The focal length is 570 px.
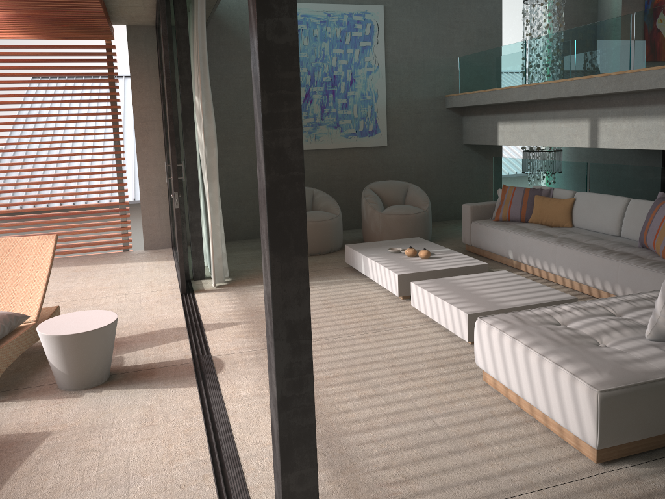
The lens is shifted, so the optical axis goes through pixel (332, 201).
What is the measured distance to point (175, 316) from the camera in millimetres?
4922

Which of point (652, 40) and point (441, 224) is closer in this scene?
point (652, 40)

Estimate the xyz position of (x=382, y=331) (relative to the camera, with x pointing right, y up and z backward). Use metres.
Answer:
(0.38, -0.98, -4.33)

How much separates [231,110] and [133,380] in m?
4.90

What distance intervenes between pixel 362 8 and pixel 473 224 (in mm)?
3678

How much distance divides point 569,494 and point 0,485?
2498 millimetres

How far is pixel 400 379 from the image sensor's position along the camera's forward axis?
3.49 meters

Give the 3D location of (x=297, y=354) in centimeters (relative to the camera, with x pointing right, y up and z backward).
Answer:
(-11, -47, -178)

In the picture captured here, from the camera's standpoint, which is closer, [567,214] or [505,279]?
[505,279]

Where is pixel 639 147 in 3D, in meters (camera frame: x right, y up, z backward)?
(3.10, 0.55, -5.78)

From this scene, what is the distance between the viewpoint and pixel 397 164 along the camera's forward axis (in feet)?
28.8

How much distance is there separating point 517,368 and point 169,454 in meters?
1.80

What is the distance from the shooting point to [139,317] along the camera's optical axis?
194 inches

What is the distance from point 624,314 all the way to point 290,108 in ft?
8.71

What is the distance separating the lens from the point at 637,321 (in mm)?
3216

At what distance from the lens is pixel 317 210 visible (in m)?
7.27

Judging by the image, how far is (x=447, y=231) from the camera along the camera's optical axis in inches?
324

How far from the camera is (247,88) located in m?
7.97

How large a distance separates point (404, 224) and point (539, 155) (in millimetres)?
3087

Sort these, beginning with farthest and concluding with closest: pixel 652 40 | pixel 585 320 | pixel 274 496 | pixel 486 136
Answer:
pixel 486 136 > pixel 652 40 > pixel 585 320 > pixel 274 496

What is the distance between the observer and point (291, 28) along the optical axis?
166cm

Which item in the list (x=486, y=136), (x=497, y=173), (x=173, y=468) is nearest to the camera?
(x=173, y=468)

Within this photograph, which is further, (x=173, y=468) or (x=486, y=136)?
(x=486, y=136)
